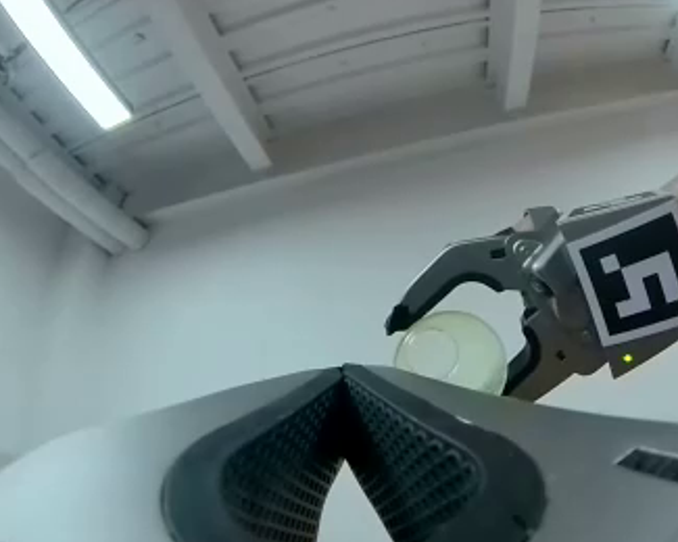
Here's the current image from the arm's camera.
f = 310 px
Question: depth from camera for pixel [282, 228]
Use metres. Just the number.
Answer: 1.60

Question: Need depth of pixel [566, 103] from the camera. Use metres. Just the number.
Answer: 1.23

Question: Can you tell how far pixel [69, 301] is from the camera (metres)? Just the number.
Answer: 1.63

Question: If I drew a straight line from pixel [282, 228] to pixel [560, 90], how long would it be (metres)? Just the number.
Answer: 1.66

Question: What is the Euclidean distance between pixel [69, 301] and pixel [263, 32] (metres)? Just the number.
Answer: 1.90

